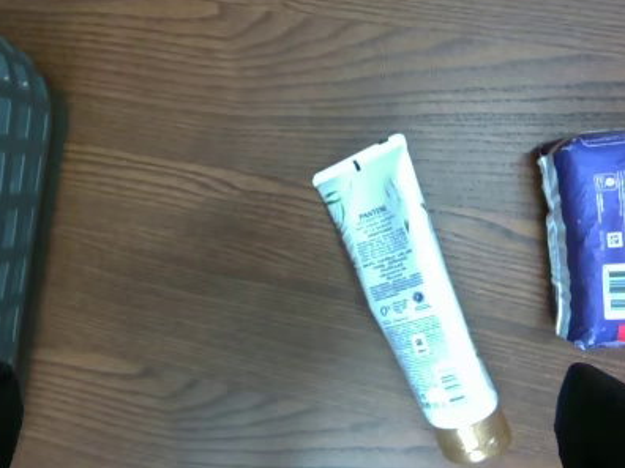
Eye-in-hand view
From the image, the width of the white tube is estimated at 5.4 cm.
Judging from the image, the white tube is about 21.4 cm long.
The white tube appears at a camera distance of 34.7 cm.
Looking through the camera, the white barcode at x=622, y=271 is about 29.8 cm away.
